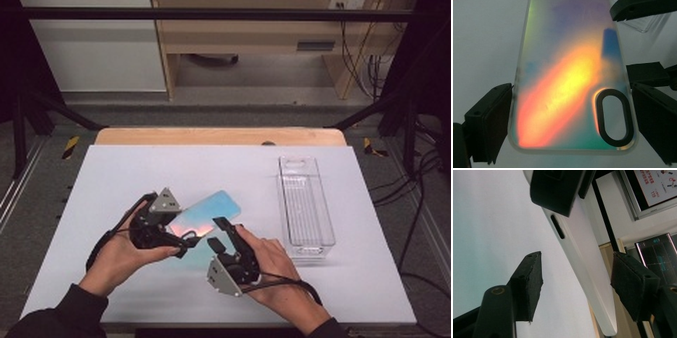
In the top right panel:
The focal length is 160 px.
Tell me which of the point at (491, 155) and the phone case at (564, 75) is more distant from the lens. the phone case at (564, 75)
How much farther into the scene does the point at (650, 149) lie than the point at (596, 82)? 0.111 m
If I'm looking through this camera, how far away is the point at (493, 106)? 0.071 m
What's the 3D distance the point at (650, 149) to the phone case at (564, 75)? 0.174 m
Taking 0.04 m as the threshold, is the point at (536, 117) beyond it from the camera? yep
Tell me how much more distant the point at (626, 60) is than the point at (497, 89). 0.172 m
